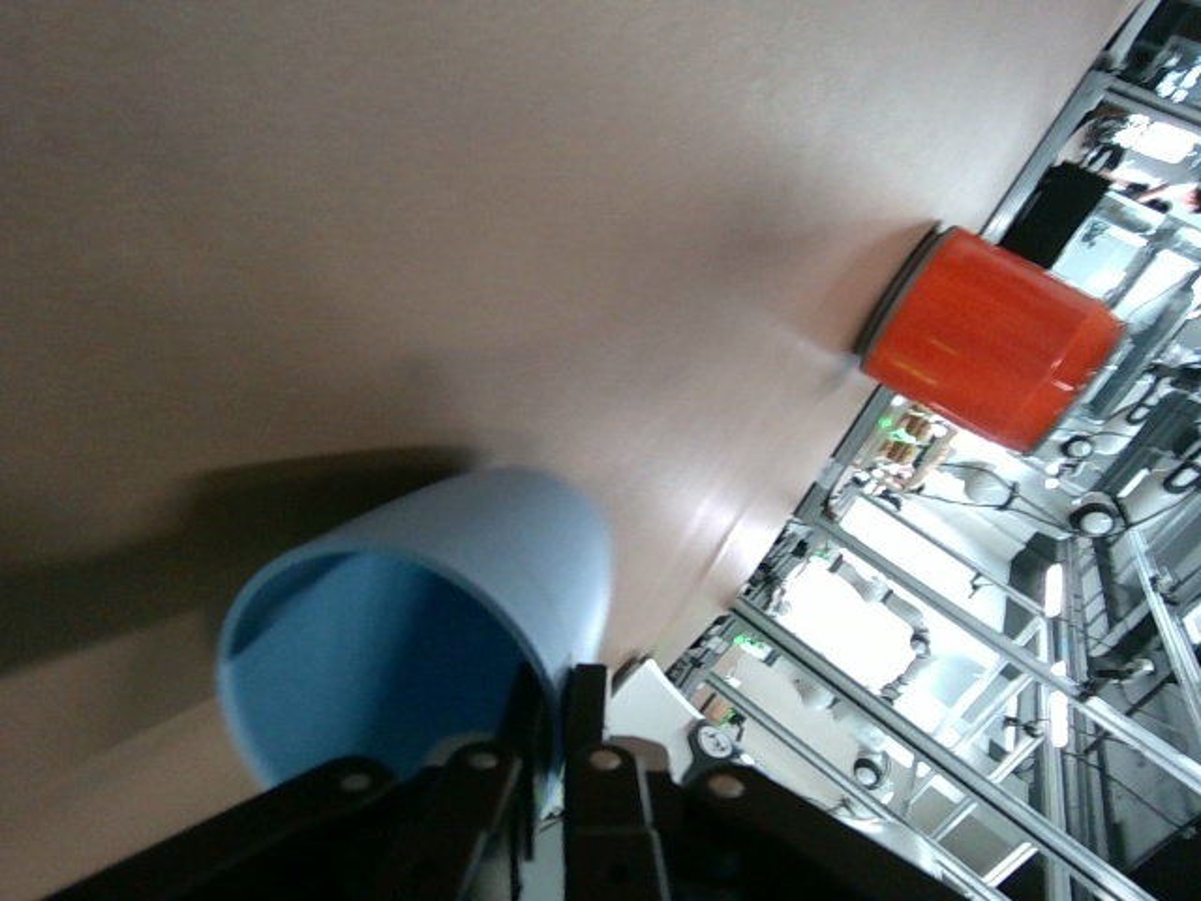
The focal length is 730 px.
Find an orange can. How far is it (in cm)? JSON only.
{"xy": [978, 333], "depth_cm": 71.2}
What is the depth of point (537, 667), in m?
0.138
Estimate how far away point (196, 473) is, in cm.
14.3
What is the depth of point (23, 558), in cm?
12.3
